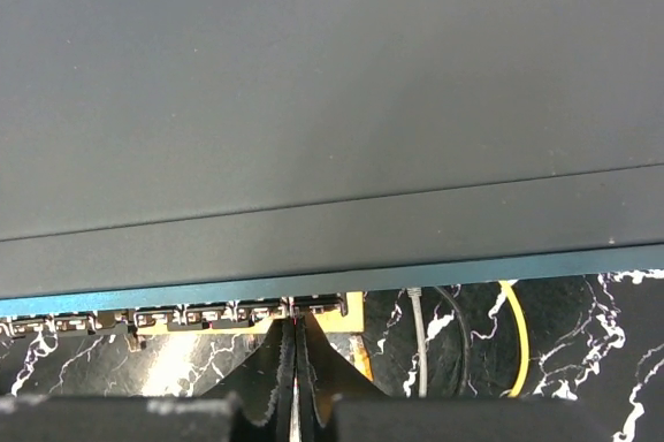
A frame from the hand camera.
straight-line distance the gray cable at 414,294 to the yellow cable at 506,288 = 8.0cm.
